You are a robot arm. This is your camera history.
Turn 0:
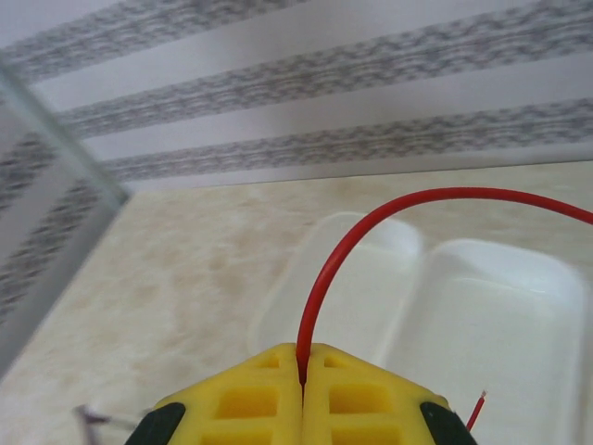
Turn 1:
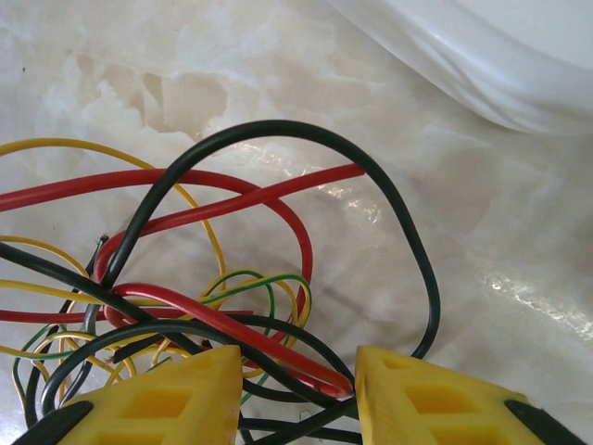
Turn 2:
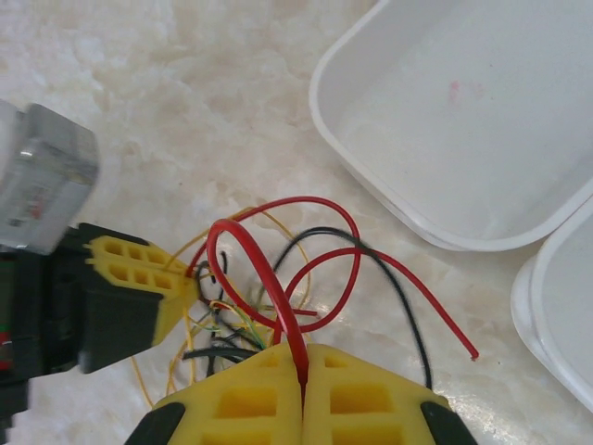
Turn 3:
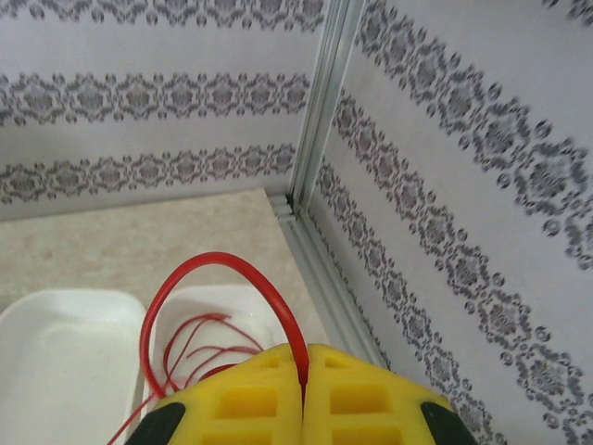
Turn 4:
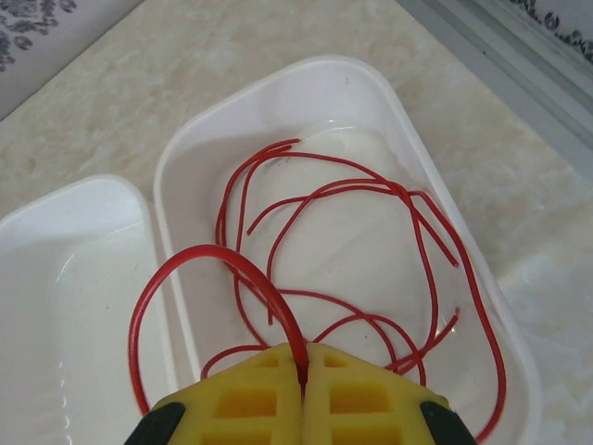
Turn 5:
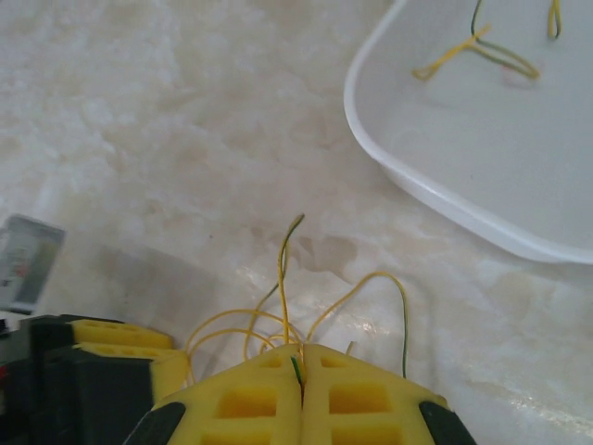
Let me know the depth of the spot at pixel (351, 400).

about 0.072 m

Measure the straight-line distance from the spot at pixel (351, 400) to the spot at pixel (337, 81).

about 0.241 m

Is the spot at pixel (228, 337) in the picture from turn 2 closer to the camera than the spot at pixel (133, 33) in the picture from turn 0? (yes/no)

yes

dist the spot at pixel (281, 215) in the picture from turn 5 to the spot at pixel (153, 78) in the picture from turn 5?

about 0.189 m

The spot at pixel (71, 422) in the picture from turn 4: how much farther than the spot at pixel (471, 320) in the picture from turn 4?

about 0.065 m

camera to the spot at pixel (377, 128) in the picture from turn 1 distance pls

about 0.120 m

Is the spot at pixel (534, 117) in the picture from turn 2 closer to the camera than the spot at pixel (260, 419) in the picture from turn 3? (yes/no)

no

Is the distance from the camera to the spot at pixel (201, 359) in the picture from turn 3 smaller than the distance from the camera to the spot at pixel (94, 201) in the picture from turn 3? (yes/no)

yes

